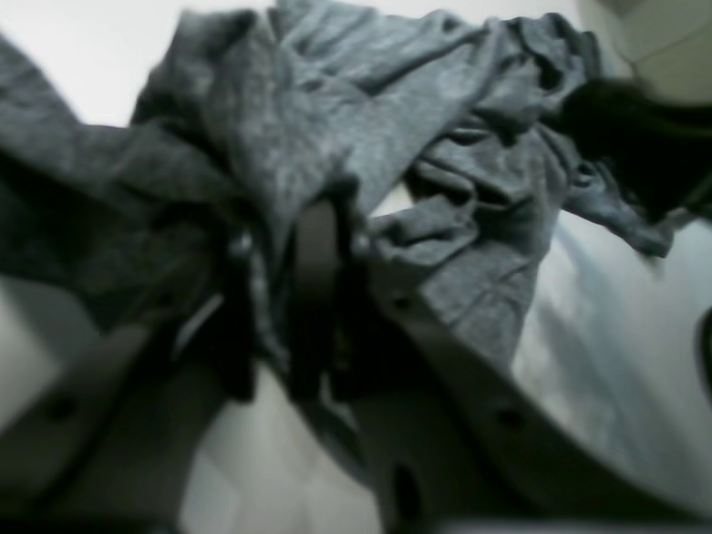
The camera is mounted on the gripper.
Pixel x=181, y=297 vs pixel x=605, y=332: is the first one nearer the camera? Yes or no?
Yes.
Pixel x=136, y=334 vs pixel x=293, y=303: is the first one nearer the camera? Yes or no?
Yes.
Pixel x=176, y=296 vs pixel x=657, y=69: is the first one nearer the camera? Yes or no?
Yes.
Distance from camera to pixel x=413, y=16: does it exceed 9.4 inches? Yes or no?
Yes.
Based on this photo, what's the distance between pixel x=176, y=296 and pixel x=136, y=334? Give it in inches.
0.5 inches.
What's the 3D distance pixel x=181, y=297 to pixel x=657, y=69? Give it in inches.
33.2 inches.
